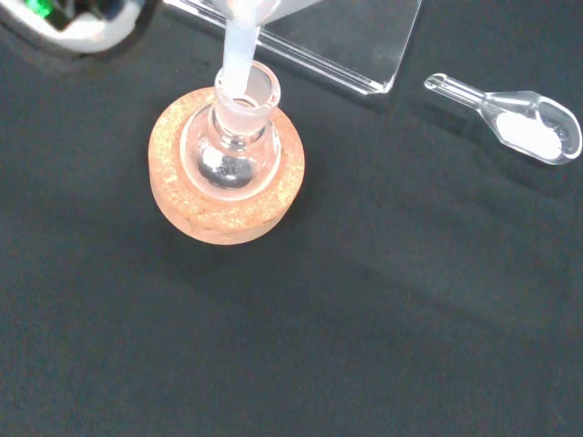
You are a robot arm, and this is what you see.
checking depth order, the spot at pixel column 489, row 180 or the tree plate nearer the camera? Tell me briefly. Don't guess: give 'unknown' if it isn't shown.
unknown
